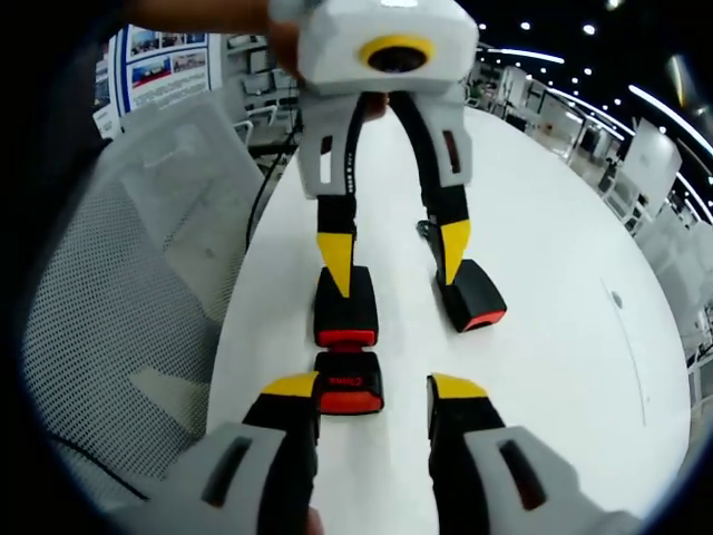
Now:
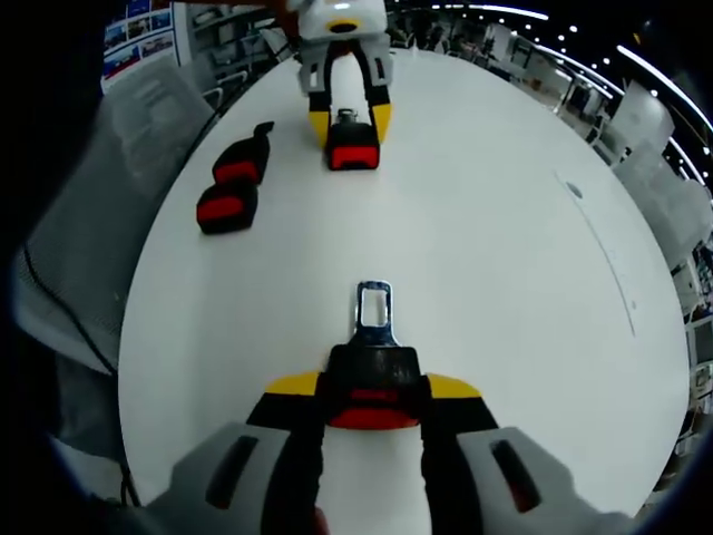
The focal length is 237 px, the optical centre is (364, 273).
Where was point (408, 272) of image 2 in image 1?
hidden
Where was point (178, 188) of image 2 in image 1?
[242, 312]
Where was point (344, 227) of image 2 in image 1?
hidden
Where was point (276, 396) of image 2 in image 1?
on the gripper
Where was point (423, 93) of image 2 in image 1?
[489, 183]
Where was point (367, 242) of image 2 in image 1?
hidden
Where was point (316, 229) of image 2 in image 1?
hidden
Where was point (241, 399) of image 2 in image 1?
out of view
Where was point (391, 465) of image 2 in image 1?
out of view
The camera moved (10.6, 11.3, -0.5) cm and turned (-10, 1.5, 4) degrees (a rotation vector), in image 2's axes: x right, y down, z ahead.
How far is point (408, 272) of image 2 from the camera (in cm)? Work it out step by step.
In image 1: hidden, so can't triangulate
Depth by eye: about 16.9 cm
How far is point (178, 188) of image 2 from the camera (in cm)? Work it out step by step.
In image 1: (242, 312)
Lens distortion: too large to triangulate
Depth by eye: about 20.6 cm
